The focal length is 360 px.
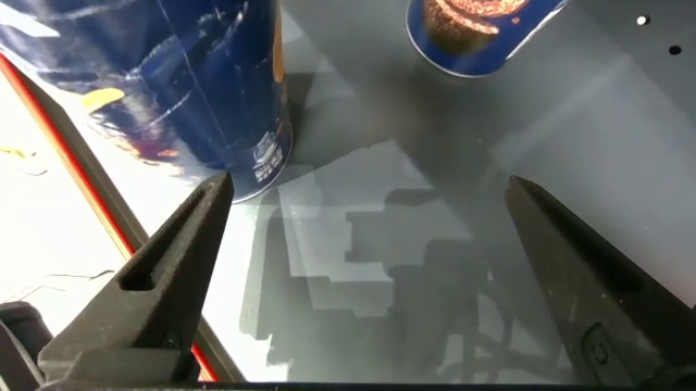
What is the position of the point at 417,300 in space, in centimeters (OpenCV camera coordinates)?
(3.3, 5.0, 16.9)

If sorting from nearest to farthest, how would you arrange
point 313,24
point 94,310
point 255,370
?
point 94,310 < point 255,370 < point 313,24

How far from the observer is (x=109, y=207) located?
0.168 metres

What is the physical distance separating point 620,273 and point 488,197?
0.112 meters

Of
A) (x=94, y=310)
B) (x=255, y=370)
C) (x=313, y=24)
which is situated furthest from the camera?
(x=313, y=24)

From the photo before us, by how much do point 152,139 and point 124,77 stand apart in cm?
2.9

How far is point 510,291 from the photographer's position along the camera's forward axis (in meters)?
0.175

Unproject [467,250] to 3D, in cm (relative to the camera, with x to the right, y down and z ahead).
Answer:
(6.0, 2.8, 17.8)

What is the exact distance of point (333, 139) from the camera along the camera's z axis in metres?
0.187

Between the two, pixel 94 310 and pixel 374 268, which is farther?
pixel 374 268

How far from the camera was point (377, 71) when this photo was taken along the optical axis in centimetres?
20.2

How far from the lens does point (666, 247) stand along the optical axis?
0.192m

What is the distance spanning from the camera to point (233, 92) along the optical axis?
9.1 centimetres

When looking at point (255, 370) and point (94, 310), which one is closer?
point (94, 310)

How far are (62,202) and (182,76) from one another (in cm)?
13.8

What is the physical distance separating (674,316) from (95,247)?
0.203 meters

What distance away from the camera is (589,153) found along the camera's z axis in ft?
0.667

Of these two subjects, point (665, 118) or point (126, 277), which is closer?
point (126, 277)

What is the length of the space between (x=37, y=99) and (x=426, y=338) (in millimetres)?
225

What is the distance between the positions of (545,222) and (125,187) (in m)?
0.177

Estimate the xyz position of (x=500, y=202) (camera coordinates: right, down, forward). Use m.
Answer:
(0.081, 0.004, 0.187)

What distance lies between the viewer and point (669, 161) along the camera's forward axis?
0.209 meters

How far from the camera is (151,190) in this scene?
17.0 cm
